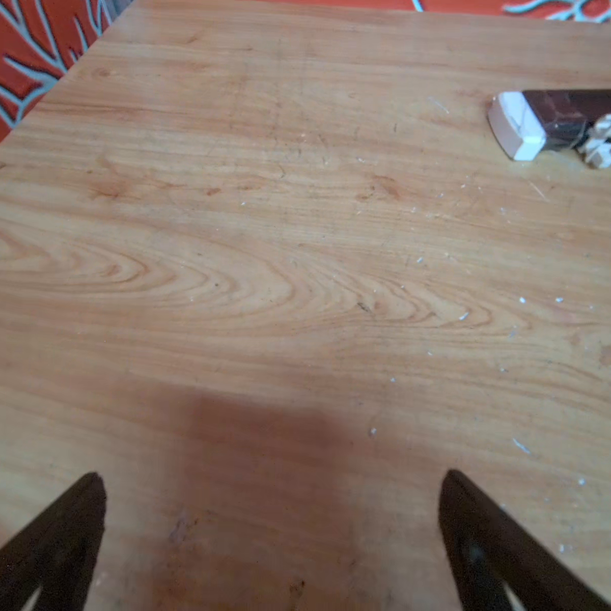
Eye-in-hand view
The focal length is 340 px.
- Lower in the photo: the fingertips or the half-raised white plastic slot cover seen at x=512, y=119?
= the fingertips
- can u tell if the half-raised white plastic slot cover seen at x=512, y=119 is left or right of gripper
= right
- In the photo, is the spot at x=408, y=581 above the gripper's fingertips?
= no
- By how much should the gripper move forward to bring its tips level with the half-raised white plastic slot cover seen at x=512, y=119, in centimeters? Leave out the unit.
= 19.1
